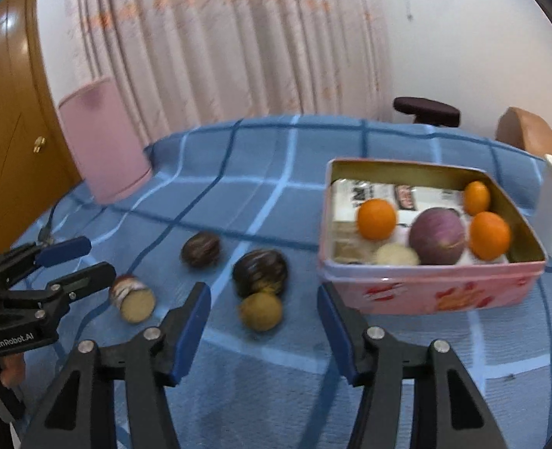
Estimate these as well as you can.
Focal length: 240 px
camera to the pink tin seen at [431, 292] distance pls
In cm, please. -> 12.2cm
Distance of the blue checked cloth seen at [254, 180] from camera < 20cm? -> no
whats closer to the camera the dark fruit seen at [260, 272] or the spot at [104, 72] -> the dark fruit seen at [260, 272]
What's the depth to the spot at [388, 113] (cm)? -> 207.7cm
Tell me the distance from the viewpoint to the yellow fruit seen at [260, 311]. In cm, please. -> 14.0cm
The spot at [269, 198] or the spot at [204, 119]: which one is farther away from the camera? -> the spot at [204, 119]
